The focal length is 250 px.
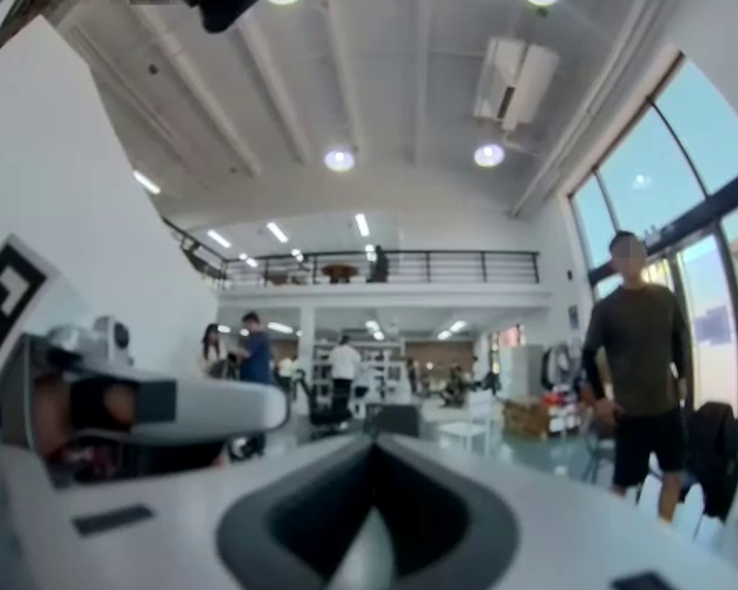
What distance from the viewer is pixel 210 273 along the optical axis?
5536mm

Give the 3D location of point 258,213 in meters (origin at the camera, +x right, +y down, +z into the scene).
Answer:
(-2.898, -2.174, 6.219)

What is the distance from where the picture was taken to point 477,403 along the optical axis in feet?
7.125

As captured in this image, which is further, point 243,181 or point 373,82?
point 243,181

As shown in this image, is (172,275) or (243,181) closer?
(172,275)

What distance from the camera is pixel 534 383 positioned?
176.56 inches

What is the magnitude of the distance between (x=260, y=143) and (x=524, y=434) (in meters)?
8.057

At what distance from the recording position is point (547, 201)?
445.4 centimetres

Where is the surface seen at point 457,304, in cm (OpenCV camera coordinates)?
(174.7, 18.2, 475.5)

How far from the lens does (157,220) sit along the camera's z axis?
244.8 cm

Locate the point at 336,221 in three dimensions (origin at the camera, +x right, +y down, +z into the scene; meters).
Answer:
(-0.977, -2.222, 7.466)

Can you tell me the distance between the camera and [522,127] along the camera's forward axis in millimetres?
3958

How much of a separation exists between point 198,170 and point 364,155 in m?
4.568

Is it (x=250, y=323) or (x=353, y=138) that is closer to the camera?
(x=250, y=323)

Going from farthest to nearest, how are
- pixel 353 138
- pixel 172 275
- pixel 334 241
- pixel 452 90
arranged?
pixel 334 241 → pixel 353 138 → pixel 452 90 → pixel 172 275

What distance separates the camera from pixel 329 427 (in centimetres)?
338.8

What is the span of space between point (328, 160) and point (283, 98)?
1763 millimetres

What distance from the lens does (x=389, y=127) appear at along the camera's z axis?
5.066 m

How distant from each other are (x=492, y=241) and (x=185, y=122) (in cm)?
758.8

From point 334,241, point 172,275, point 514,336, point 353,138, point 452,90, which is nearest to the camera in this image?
point 172,275

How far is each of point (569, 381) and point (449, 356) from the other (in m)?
4.391

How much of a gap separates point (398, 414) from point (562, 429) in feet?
9.013

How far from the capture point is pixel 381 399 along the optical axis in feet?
9.054
